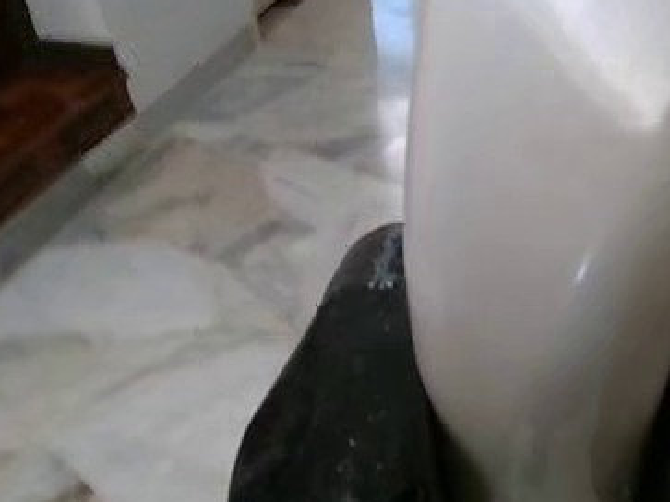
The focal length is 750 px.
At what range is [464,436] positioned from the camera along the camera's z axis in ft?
0.20

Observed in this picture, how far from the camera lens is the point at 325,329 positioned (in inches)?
2.57

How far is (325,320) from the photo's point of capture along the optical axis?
0.218ft

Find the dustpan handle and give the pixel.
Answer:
(604, 148)

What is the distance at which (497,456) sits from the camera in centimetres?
6.0

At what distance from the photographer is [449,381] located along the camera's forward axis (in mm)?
59

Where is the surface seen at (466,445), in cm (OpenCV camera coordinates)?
(1.1, 1.6, 6.1)

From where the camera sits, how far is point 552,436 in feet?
0.19

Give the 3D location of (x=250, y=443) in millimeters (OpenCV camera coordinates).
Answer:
(-7, 15, 61)

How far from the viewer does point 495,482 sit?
62 mm

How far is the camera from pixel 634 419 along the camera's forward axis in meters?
0.06
